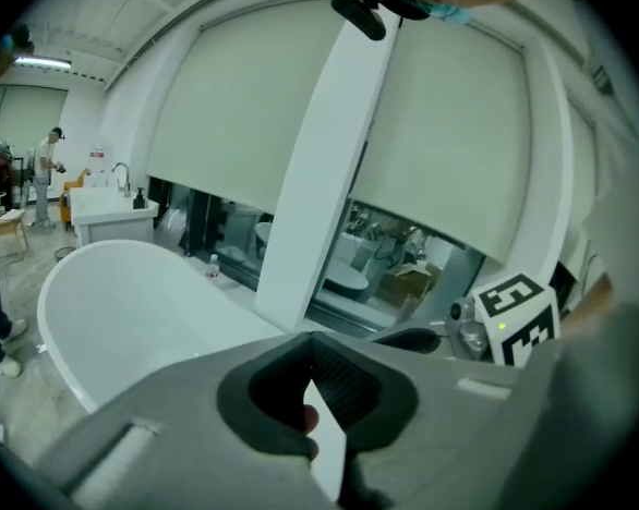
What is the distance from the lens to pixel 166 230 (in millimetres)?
1047

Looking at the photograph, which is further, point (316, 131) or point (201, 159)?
point (201, 159)

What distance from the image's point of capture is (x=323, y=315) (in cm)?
95.3

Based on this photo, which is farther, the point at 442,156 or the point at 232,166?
the point at 232,166

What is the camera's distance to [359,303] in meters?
1.104

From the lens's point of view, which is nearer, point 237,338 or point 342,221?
point 237,338

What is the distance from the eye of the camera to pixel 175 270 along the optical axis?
2.190 feet

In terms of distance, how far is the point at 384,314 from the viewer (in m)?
1.061

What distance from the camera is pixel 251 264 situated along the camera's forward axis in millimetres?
1195

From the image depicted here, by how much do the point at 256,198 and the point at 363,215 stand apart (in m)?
0.608

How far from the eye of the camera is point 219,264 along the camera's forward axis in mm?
1072

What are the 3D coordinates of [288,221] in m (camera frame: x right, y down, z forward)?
(-0.108, -0.117, 0.562)

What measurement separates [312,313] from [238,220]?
930 millimetres

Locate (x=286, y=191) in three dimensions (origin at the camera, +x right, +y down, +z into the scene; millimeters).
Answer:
(-114, -222, 541)

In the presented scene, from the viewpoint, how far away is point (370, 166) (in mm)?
614

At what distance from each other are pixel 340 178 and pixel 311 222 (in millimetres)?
174

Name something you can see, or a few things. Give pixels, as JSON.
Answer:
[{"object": "tub", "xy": [127, 304]}]

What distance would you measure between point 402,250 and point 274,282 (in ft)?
2.540
